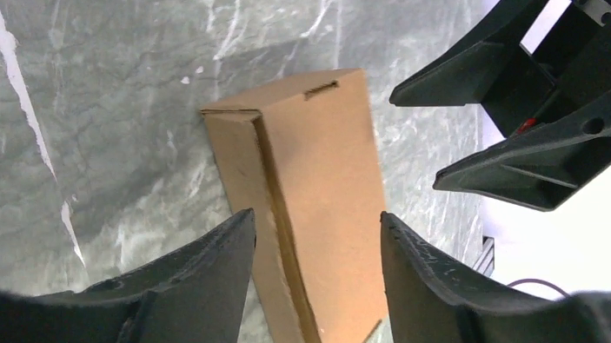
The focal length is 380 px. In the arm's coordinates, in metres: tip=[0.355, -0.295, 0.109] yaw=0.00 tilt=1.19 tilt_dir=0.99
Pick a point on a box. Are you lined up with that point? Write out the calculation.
Box: at (291, 135)
Where the gripper would land if lowered straight down: (189, 204)
Gap right in the picture ≈ 0.021 m
Gap up in the picture ≈ 0.037 m
Picture right, in the arm's axes = (cos(yaw), sin(yaw)) = (cos(0.00), sin(0.00)) = (1.000, 0.000)
Picture up, in the arm's axes = (-sin(yaw), cos(yaw)) = (0.000, 1.000)
Move = gap right · picture right + gap up · picture up = 0.021 · (1.000, 0.000) + 0.037 · (0.000, 1.000) = (0.021, 0.037) m
Goal = tip + move = (0.355, -0.295) + (0.021, 0.037) = (0.376, -0.258) m
Distance to move = √(0.021² + 0.037²) = 0.043 m
Lined up (within 0.02 m)? 0.043 ≥ 0.02, so no
